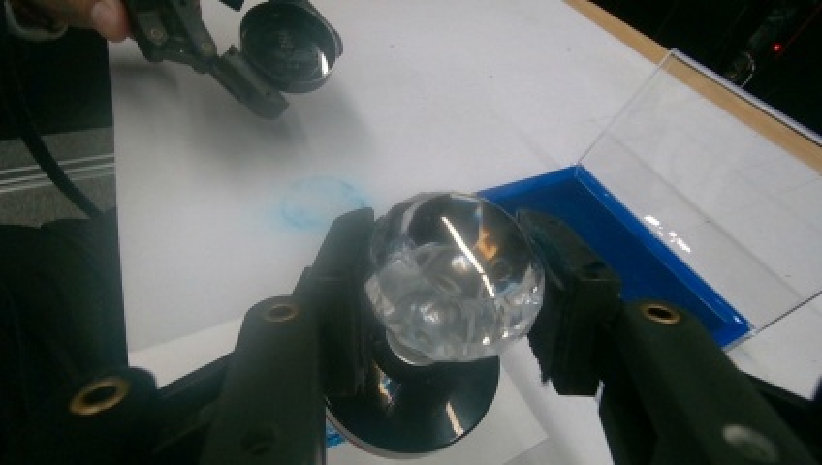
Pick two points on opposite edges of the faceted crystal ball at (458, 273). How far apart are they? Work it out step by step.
True size ≈ 3.5 cm
Edge pixels: (377, 314), (526, 240)
Size in the image = √((526 − 377)² + (314 − 240)²) = 166 px
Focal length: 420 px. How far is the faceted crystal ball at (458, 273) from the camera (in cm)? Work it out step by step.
Depth = focal length × true size / size in the image = 420 × 3.5 / 166 = 8.9 cm
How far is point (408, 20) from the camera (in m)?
0.43
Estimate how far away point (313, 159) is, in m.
0.27
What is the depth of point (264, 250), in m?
0.22
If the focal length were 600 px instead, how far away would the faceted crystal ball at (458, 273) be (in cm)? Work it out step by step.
Depth = focal length × true size / size in the image = 600 × 3.5 / 166 = 12.7 cm
